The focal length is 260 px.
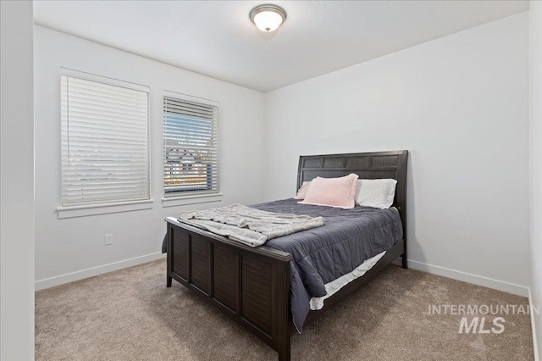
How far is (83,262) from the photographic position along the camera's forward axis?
2.85 metres

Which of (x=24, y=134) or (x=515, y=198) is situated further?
(x=515, y=198)

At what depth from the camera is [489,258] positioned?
2590 millimetres

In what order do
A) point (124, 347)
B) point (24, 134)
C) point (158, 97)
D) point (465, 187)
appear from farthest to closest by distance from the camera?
point (158, 97) > point (465, 187) > point (124, 347) > point (24, 134)

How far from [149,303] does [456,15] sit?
379 cm

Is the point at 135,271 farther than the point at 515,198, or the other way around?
the point at 135,271

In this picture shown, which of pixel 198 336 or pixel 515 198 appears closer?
pixel 198 336

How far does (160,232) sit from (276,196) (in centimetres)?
200

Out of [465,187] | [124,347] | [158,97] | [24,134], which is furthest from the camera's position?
[158,97]

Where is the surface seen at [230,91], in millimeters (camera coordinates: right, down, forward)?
(-655, -1441, 4301)

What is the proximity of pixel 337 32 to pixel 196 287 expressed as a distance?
2.81 meters

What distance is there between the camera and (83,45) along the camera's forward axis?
2.83m

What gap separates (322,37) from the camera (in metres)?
2.82

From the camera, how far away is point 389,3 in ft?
7.38

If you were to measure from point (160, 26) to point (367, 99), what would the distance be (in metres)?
2.54

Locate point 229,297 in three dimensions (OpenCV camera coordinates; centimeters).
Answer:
(-31, 85, 192)

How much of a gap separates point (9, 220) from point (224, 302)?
1604mm

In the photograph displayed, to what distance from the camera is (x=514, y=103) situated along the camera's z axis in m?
2.44

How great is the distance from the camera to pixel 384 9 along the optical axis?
2330 mm

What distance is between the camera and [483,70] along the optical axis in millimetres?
2596

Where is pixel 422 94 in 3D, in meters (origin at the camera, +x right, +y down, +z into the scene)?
(1.71, -0.97, 2.99)

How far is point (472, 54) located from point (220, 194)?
3540 mm

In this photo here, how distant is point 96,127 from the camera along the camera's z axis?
2939 mm
